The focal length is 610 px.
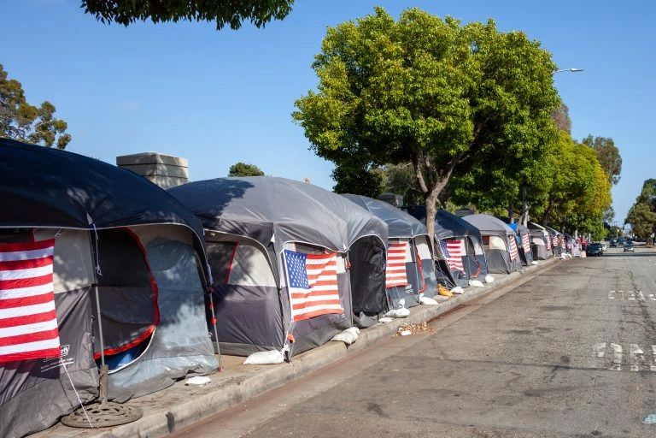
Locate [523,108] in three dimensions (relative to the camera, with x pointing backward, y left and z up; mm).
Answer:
(-20453, -6522, 3697)

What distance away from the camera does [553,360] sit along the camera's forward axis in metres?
9.33

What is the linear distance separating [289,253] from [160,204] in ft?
9.13

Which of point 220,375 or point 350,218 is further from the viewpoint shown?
point 350,218

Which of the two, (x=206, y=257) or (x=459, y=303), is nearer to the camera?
(x=206, y=257)

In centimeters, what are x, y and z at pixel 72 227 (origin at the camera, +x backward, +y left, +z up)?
(-628, 262, -8)

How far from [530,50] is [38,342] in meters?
18.2

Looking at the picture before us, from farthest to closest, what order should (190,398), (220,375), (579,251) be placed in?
(579,251), (220,375), (190,398)

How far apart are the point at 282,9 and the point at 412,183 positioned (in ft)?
141

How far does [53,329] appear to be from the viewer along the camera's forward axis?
617 cm

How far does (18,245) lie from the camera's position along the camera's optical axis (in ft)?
19.8

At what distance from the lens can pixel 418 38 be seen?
18.2 metres

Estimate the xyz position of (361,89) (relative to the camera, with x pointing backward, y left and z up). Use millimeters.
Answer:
(-18750, -1034, 3964)

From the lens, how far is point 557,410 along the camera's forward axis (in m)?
6.67

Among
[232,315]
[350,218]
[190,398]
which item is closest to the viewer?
[190,398]

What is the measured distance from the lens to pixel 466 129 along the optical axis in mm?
18469

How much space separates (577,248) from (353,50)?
52286 mm

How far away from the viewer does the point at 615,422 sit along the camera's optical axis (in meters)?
6.18

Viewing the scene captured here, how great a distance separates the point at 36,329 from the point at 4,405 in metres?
0.74

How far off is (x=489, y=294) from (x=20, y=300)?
1730 cm

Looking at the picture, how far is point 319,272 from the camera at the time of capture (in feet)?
35.8

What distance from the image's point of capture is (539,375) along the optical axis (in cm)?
834
